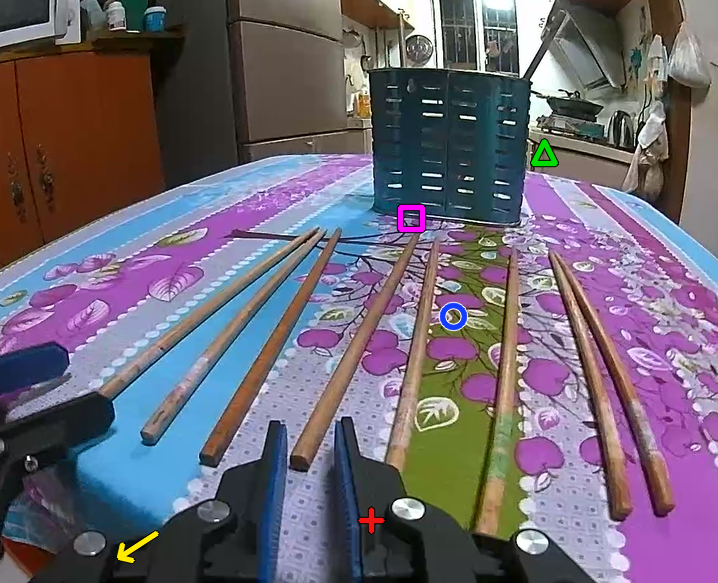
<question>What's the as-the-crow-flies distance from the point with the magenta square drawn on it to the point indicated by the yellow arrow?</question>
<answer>Approx. 13.7 in</answer>
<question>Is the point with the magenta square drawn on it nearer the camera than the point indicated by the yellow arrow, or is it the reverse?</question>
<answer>The point indicated by the yellow arrow</answer>
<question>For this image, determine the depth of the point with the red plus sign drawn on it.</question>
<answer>Approx. 2.9 in</answer>
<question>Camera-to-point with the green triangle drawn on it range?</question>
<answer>Approx. 59.9 in</answer>
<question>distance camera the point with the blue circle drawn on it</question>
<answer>Approx. 8.1 in</answer>
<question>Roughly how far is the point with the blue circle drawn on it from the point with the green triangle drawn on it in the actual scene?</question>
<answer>Approx. 64.2 in</answer>
